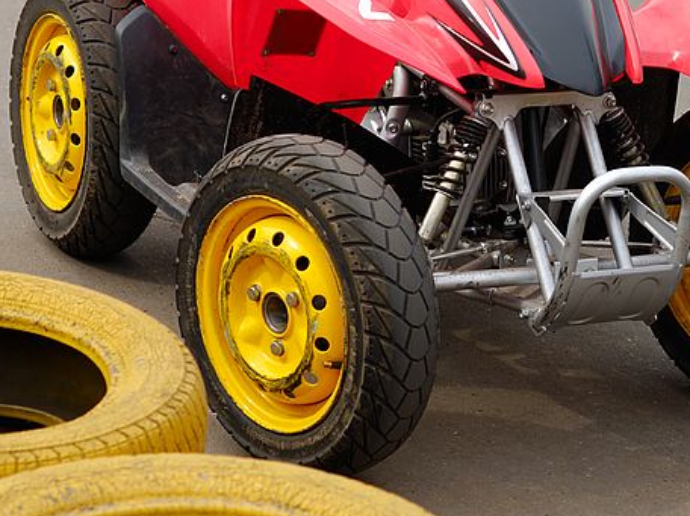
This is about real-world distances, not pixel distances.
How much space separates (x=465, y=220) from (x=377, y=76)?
685 mm

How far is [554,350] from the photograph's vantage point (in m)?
5.97

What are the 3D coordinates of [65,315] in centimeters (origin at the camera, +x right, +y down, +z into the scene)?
(-59, 12, 433)

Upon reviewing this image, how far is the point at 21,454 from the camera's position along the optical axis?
3.67 m

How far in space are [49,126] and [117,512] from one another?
331 centimetres

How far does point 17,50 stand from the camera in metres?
6.63

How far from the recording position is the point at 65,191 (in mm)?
6502

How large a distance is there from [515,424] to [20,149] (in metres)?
2.11

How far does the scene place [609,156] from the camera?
535cm

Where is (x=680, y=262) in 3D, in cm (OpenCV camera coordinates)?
(81, 1, 495)

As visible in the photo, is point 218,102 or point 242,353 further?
point 218,102

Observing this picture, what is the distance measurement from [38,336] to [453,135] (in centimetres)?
139

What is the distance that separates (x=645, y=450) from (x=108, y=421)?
1879 mm

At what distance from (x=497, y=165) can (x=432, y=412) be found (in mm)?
687

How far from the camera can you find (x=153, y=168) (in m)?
6.10

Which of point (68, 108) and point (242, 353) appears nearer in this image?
point (242, 353)

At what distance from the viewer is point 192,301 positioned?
521 cm

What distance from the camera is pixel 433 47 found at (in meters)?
5.01

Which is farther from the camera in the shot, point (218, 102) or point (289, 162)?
point (218, 102)

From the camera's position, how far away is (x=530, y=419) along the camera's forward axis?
546cm

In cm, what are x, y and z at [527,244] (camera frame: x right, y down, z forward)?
(46, -3, 520)
